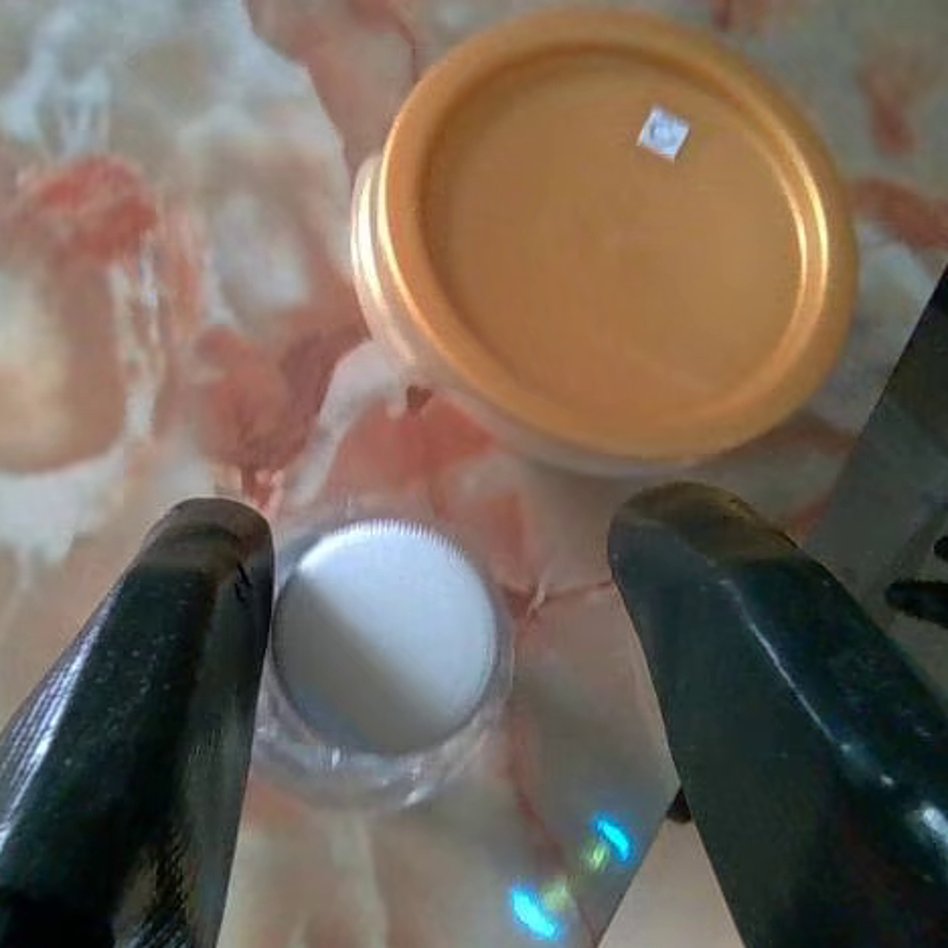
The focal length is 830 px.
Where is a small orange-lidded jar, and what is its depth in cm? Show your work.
Location: (606, 244)
Edge pixels: (407, 103), (819, 383)
Apparent size = sqrt((819 - 407)**2 + (383 - 103)**2) = 498 px
Actual size ~ 12.4 cm
Depth = focal length * actual size / apparent size = 830 * 12.4 / 498 = 20.7 cm
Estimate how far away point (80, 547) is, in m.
0.22
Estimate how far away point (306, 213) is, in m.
0.25
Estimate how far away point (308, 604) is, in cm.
9.2
